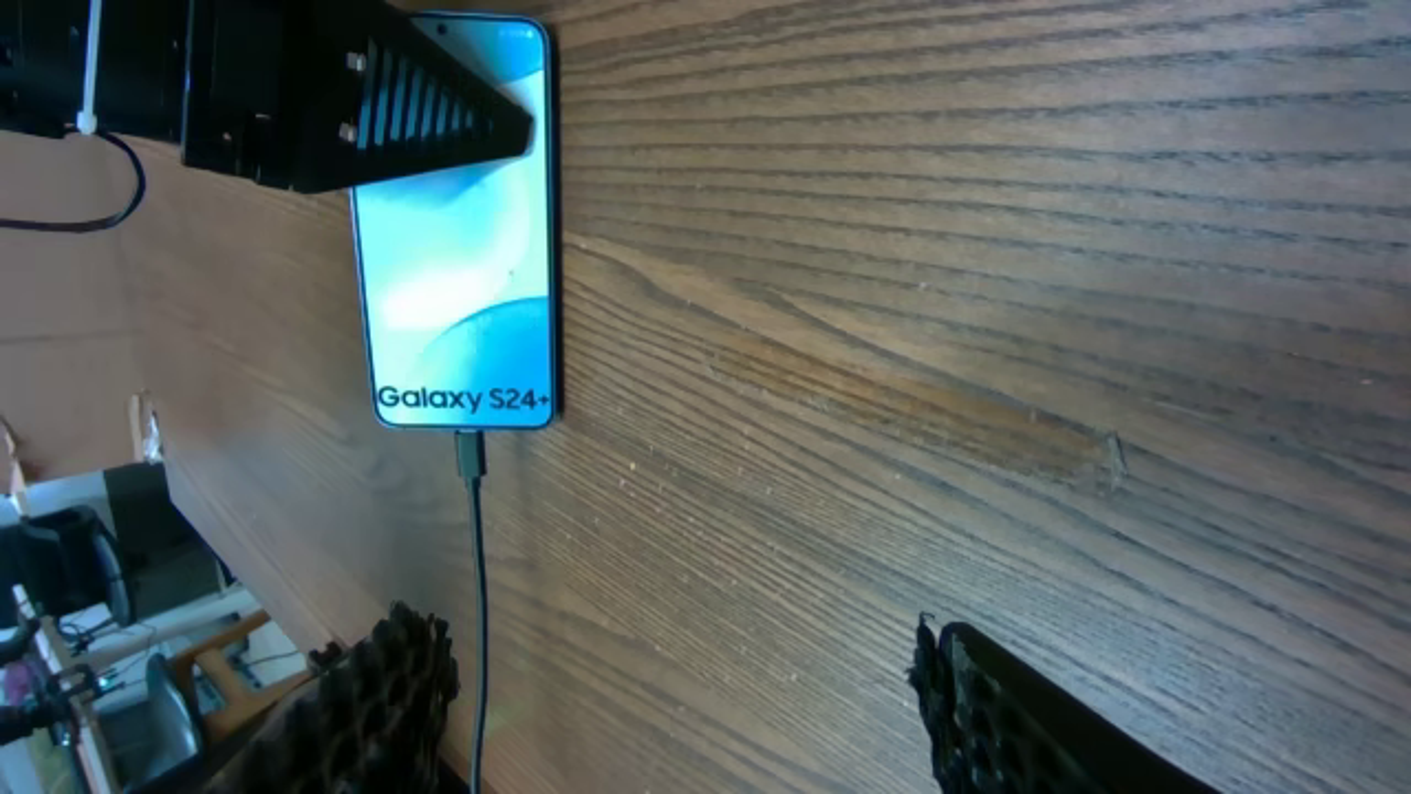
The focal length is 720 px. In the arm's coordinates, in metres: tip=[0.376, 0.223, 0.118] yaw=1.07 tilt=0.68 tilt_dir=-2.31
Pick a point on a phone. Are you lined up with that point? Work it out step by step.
Phone: pixel (457, 223)
Spot straight below the gripper: (993, 425)
Error right in the picture ≈ -0.198 m
Error up in the picture ≈ 0.047 m
Picture right, in the arm's axes = (cos(yaw), sin(yaw)) = (cos(1.07), sin(1.07)) = (0.480, 0.877)
Picture up, in the arm's axes = (-sin(yaw), cos(yaw)) = (-0.877, 0.480)
Move = error right × picture right + error up × picture up = -0.198 × (0.480, 0.877) + 0.047 × (-0.877, 0.480) = (-0.136, -0.151) m
Goal = tip + move = (0.376, 0.223) + (-0.136, -0.151) = (0.240, 0.072) m
Length of the move = √((-0.136)² + (-0.151)²) = 0.203 m
Lined up (within 0.02 m)? 0.203 ≥ 0.02, so no
